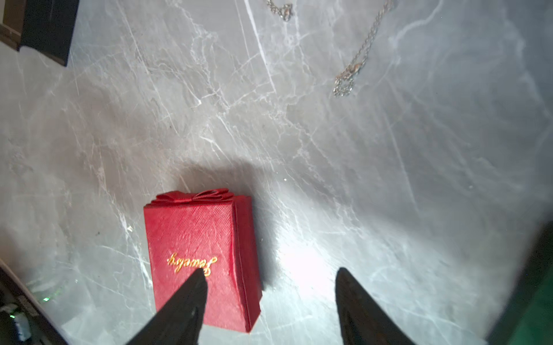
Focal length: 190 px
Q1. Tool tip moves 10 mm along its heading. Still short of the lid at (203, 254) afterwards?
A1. Yes.

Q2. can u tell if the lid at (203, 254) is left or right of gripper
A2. Easy: left.

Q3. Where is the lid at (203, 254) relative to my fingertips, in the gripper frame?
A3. Go 49 mm to the left, 26 mm down and 36 mm forward.

